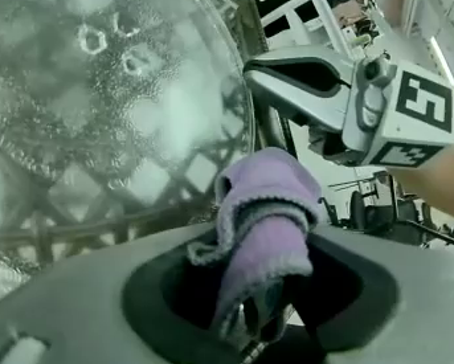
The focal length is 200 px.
How much distance separates the camera from the cloth @ (265, 211)?
78 mm.
Which is closer to the camera if you compare the surface at (135, 145) and the surface at (240, 79)?
The surface at (135, 145).
Is the surface at (163, 167) more than 80 mm from where the picture was taken?
Yes.
Work out how far the surface at (233, 97) is from the camera's viewpoint.
185 mm.
how far apart the surface at (110, 130) and the cloth @ (265, 211)
91 mm.
How far into the scene is the surface at (166, 201), counting from the camera?
125 mm.
How far does the camera sit from the surface at (110, 130)?
103 mm.
